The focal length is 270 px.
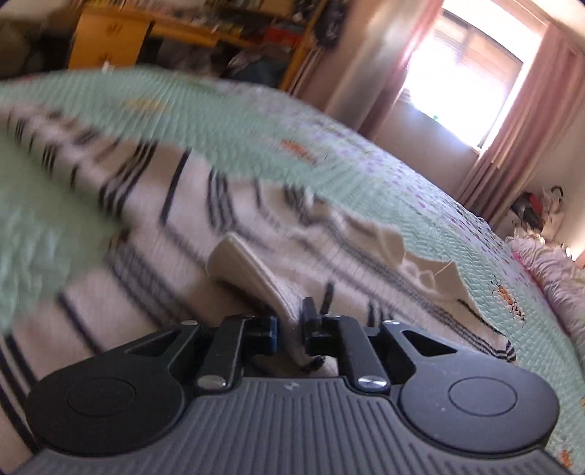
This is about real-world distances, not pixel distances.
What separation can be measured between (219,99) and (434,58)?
7.162 ft

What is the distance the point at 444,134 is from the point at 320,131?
1.64 meters

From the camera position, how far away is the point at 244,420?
0.04 m

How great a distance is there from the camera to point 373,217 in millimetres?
415

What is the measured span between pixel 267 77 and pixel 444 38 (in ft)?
5.40

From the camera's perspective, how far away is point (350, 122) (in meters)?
1.98

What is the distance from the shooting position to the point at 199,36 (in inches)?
50.33

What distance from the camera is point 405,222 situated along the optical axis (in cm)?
48.3

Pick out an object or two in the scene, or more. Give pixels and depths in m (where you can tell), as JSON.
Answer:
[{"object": "quilt", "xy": [402, 189]}, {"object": "cuff", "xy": [252, 270], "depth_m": 0.119}, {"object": "window", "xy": [464, 84]}]

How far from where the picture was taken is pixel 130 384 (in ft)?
0.16

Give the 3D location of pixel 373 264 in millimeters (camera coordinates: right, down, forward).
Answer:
(75, 26, 245)

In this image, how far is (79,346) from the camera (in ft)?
0.30

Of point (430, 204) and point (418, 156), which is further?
point (418, 156)

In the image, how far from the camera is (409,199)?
0.66m

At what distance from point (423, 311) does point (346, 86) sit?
2.06 m

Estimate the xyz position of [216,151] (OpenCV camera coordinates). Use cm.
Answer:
(-10.3, -11.6, 34.5)

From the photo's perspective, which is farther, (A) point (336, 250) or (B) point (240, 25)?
(B) point (240, 25)

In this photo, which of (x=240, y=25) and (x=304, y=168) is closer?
(x=304, y=168)
